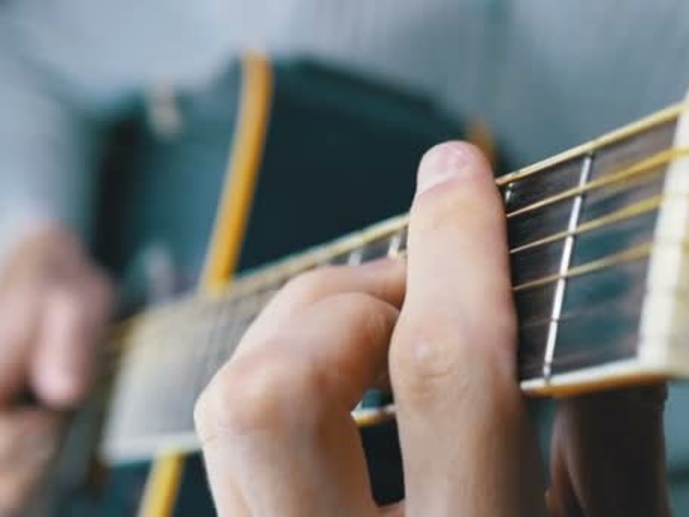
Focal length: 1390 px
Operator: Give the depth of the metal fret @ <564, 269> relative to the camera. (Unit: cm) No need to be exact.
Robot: About 26 centimetres from the camera.
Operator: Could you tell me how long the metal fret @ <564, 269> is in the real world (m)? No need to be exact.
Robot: Looks like 0.04 metres.
